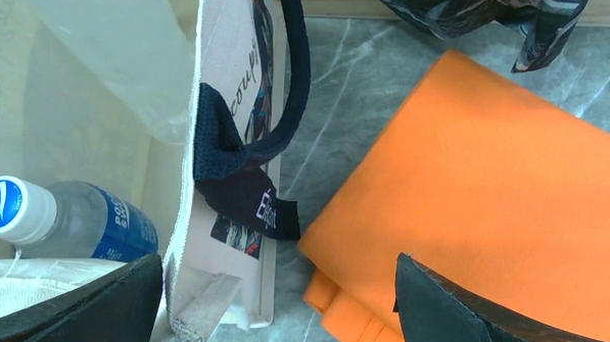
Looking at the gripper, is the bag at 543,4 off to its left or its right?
Right.
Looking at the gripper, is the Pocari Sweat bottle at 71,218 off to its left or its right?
Left.
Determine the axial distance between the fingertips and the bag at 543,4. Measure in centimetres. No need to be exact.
Approximately 21 centimetres.
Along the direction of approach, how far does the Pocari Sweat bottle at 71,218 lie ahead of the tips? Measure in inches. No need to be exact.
Roughly 2 inches ahead of the tips.
